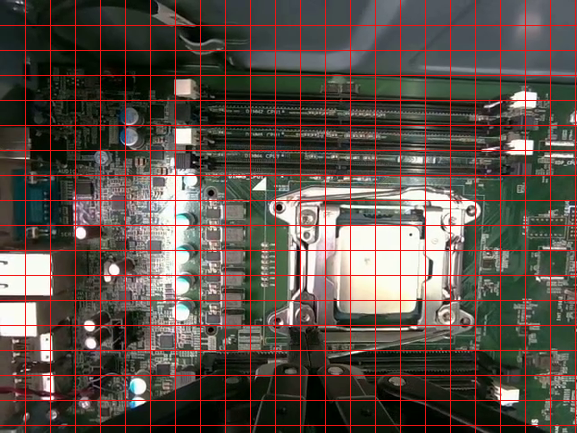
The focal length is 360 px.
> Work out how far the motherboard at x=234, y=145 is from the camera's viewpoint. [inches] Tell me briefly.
Roughly 6.6 inches.
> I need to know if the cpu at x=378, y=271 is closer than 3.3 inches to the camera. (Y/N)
N
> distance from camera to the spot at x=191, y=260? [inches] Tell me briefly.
6.8 inches from the camera.
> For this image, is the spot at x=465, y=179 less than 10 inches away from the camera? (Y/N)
Y
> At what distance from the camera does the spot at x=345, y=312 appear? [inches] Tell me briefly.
About 6.9 inches from the camera.
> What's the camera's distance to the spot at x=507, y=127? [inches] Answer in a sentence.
It's 6.4 inches away.
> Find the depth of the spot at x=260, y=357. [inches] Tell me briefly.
Roughly 6.9 inches from the viewpoint.
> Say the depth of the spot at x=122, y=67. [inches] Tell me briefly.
Around 6.5 inches.
